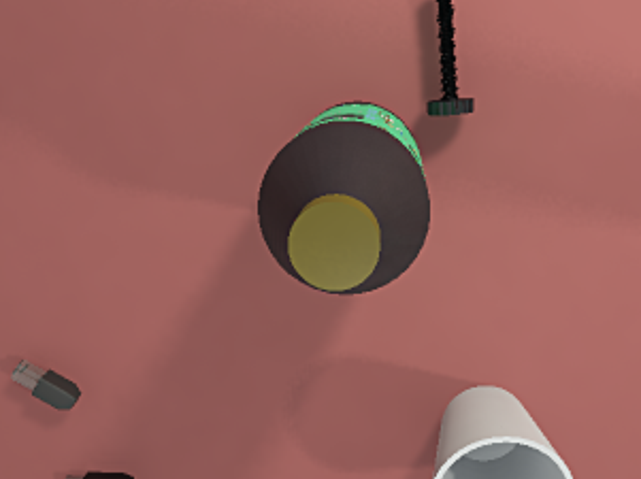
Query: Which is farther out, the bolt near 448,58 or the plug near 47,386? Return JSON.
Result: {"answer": "plug"}
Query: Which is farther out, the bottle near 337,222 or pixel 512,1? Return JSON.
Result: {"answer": "pixel 512,1"}
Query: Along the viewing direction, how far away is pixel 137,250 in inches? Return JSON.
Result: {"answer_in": 17.2}
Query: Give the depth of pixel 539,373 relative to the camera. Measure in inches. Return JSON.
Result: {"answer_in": 17.0}
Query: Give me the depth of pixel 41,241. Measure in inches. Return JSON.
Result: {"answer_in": 17.4}
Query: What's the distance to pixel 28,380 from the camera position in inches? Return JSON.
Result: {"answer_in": 17.7}
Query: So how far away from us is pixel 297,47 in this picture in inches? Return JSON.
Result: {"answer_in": 15.8}
